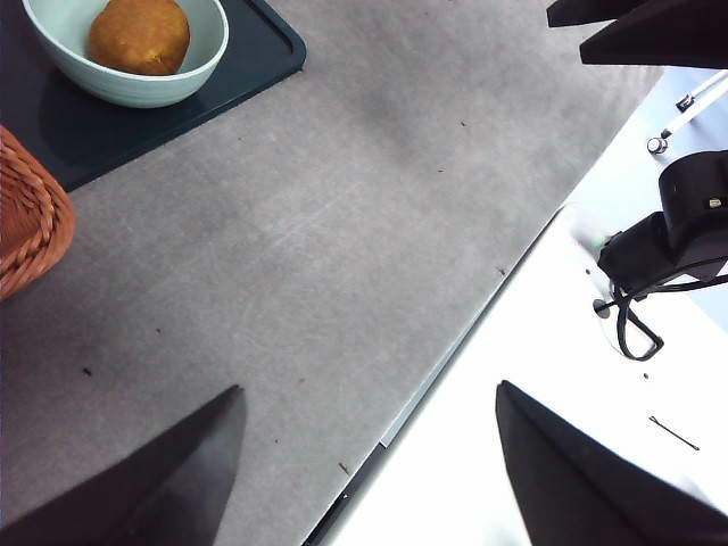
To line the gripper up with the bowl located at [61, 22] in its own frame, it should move 21 centimeters left and 11 centimeters up.
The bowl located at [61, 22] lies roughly 36 centimeters from the fingertips.
